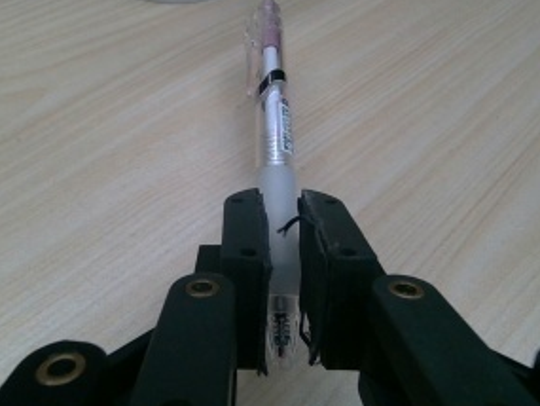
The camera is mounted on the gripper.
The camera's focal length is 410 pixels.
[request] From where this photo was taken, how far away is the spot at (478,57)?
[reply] 8.5in.
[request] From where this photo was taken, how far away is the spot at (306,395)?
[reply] 4.4in.
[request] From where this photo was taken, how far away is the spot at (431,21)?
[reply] 9.2in.
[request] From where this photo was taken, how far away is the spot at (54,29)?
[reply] 7.9in.
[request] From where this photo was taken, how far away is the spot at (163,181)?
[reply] 5.8in.
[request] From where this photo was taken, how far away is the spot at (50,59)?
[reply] 7.3in.
